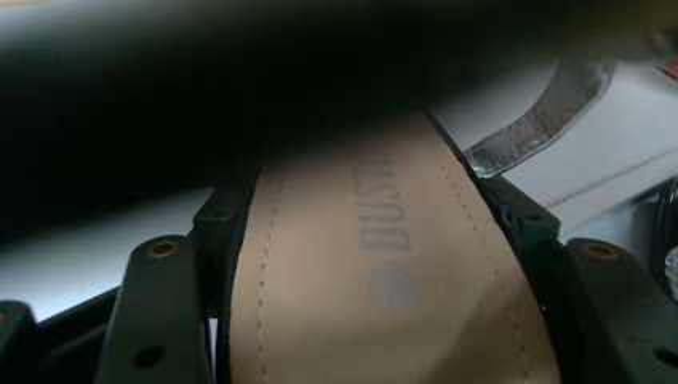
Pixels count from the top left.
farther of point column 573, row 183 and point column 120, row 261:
Point column 573, row 183.
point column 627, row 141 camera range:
155 millimetres.
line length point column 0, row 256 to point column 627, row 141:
250 millimetres.
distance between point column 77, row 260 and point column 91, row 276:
9 millimetres.
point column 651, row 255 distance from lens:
128 millimetres.
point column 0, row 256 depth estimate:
115 millimetres.
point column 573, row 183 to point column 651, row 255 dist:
36 millimetres.
